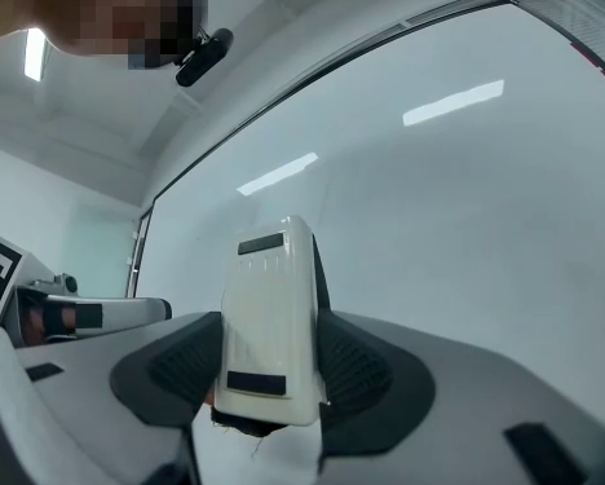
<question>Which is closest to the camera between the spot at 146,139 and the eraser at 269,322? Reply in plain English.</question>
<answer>When the spot at 146,139 and the eraser at 269,322 are compared by distance to the camera, the closer is the eraser at 269,322.</answer>
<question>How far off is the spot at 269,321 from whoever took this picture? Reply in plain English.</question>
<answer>The depth at the spot at 269,321 is 0.094 metres.</answer>
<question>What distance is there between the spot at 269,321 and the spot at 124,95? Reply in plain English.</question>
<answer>The Euclidean distance from the spot at 269,321 to the spot at 124,95 measures 2.728 metres.</answer>
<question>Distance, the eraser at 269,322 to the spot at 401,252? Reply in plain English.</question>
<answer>Between the eraser at 269,322 and the spot at 401,252, the distance is 0.152 metres.</answer>
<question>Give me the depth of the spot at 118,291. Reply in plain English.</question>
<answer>The spot at 118,291 sits 1.612 metres from the camera.</answer>
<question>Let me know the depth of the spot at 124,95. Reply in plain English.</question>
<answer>Looking through the camera, the spot at 124,95 is about 1.218 metres away.</answer>
